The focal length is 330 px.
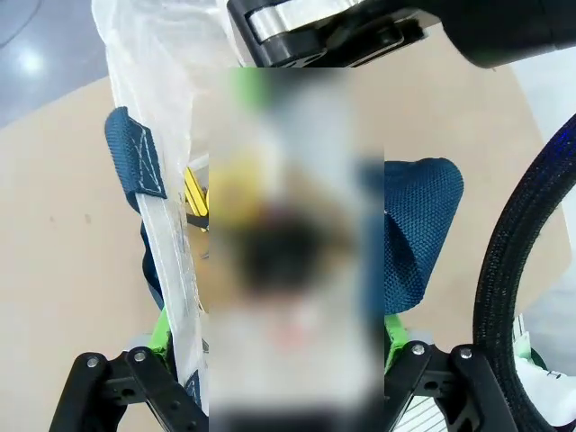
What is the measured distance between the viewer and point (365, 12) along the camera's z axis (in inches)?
3.28

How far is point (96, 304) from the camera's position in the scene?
0.374 metres

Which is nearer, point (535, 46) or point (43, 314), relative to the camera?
point (535, 46)

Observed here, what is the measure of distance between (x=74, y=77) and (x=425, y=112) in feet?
4.713

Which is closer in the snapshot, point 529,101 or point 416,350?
point 416,350

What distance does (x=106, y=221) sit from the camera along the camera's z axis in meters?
0.392

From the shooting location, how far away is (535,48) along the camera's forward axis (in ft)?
0.216

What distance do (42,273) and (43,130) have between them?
0.213 m

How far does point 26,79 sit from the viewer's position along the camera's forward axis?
109.5cm

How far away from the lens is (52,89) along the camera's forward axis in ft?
3.727

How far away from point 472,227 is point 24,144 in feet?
2.401

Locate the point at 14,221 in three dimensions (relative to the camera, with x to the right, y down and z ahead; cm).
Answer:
(-38.4, -0.2, 36.1)

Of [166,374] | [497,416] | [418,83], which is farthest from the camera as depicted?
[418,83]

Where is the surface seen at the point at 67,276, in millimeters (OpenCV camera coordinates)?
(-287, 72, 370)

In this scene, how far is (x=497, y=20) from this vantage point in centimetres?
6.5

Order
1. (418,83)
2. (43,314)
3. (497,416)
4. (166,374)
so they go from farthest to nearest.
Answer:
(418,83) → (43,314) → (166,374) → (497,416)

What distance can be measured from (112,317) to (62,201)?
174 millimetres

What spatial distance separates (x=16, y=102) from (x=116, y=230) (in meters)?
1.350

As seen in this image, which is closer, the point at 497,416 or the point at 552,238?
the point at 497,416

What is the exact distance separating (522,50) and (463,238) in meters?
0.477

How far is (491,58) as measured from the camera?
3.04 inches

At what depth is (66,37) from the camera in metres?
1.142

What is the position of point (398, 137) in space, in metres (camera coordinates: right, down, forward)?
(0.182, -0.133, 0.472)
